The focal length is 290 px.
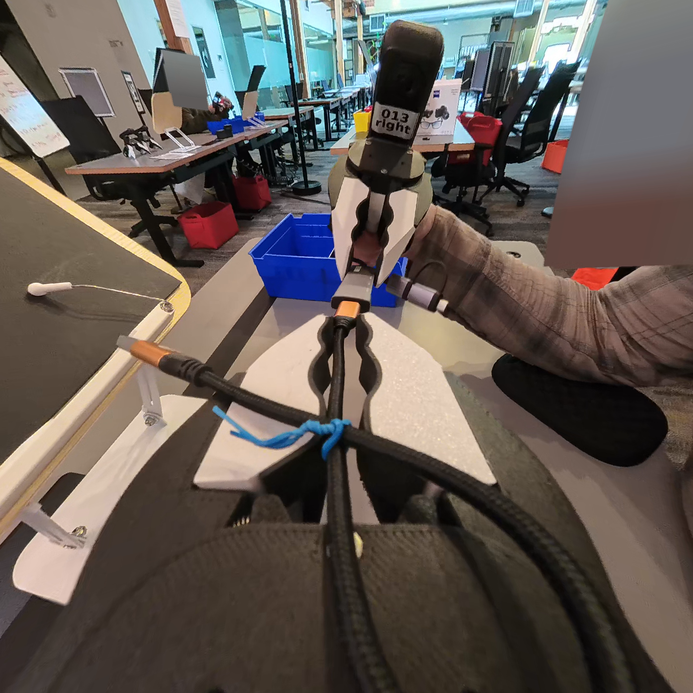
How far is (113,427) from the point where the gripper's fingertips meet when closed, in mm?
428

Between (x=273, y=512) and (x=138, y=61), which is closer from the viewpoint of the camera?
(x=273, y=512)

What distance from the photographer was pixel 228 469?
2.56 inches

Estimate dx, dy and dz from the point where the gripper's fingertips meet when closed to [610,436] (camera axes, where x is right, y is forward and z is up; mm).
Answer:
(296, 184, -112)

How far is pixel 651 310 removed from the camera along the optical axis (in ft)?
0.968

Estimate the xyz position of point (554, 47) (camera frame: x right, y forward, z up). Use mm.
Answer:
(2905, 4067, 4183)

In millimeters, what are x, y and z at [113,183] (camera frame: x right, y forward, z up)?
(-1855, 2314, 1300)

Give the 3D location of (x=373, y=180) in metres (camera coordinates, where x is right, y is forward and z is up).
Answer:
(0.024, 0.266, 0.152)

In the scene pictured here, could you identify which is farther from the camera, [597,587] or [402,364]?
[402,364]

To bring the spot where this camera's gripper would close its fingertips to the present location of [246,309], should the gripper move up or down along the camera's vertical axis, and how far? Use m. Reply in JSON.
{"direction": "up", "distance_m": 0.064}

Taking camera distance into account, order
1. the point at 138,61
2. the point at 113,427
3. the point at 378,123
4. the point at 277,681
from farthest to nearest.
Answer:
the point at 138,61 → the point at 113,427 → the point at 378,123 → the point at 277,681

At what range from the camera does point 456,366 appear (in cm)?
44.3

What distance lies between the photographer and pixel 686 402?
1.120 metres

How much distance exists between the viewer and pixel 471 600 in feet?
0.142

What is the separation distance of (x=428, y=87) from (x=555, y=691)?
0.309 m

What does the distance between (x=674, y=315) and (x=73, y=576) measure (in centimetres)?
62.6

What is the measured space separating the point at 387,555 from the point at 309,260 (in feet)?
1.668

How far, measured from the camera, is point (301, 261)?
52.1 centimetres

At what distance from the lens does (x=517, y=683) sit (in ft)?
0.120

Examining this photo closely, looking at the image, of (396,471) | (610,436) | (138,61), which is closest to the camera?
(396,471)

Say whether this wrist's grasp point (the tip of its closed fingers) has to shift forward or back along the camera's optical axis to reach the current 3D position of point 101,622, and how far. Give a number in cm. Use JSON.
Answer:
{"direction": "back", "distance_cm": 10.0}

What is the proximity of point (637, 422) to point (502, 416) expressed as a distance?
141 millimetres

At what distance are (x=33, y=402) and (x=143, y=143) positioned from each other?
2.828 meters

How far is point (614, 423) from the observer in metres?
0.337

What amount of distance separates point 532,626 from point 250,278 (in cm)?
71.1

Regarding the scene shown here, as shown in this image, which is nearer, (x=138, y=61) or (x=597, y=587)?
(x=597, y=587)

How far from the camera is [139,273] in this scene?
30.4 cm
